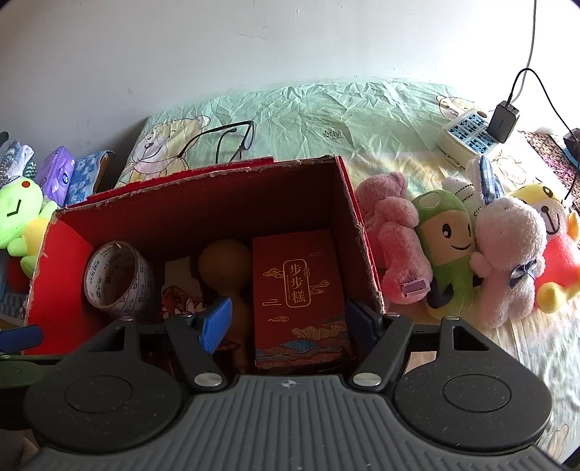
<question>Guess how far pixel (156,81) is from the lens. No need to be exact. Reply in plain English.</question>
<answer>Pixel (156,81) sits about 46 cm away.</answer>
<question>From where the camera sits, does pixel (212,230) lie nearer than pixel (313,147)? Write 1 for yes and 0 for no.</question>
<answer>1</answer>
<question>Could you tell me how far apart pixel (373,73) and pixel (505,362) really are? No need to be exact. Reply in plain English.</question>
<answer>roughly 62 cm</answer>
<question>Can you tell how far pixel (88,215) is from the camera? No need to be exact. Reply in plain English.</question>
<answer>It's 22 cm away.</answer>
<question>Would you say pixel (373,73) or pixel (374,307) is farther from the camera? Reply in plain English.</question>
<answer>Pixel (373,73) is the farther one.</answer>
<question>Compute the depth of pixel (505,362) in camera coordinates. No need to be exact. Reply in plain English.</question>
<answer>Looks like 5 cm.</answer>
